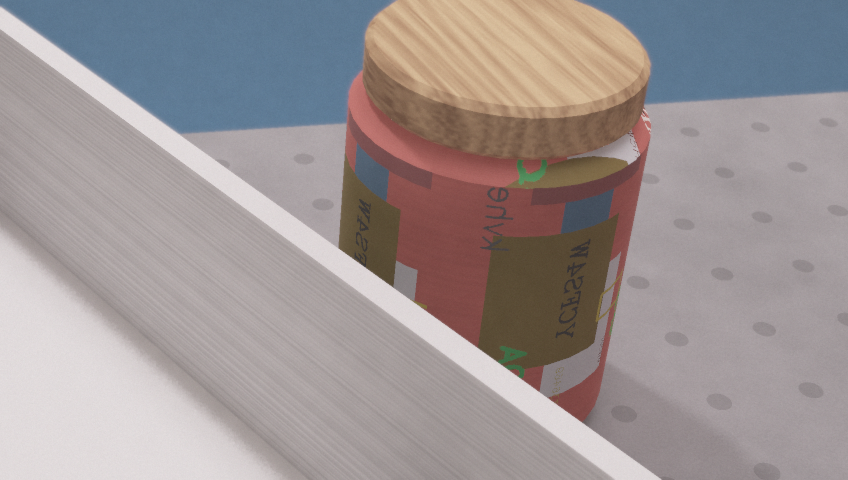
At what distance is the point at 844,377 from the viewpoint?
0.47 metres

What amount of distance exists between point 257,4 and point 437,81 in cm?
202.0

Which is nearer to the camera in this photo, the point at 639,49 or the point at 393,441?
the point at 393,441

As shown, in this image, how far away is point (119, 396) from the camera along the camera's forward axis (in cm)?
42.5

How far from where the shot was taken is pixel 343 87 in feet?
6.99

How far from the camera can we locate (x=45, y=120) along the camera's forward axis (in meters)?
0.45

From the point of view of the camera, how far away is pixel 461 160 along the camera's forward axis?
36.7 cm

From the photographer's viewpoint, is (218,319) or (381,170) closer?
(381,170)

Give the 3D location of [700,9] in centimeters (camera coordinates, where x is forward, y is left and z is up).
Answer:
(247.6, -46.5, 38.7)

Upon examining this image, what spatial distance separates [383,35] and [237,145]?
18.2 centimetres

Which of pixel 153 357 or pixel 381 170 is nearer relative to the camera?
pixel 381 170

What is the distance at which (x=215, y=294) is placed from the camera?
1.338 ft

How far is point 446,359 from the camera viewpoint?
33.8 cm

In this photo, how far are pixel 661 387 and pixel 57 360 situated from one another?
0.601 ft

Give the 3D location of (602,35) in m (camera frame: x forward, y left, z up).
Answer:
(0.396, -0.048, 0.055)

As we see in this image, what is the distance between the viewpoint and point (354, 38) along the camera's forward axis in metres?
2.27

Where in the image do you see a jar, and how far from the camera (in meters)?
(501, 176), 0.365 meters
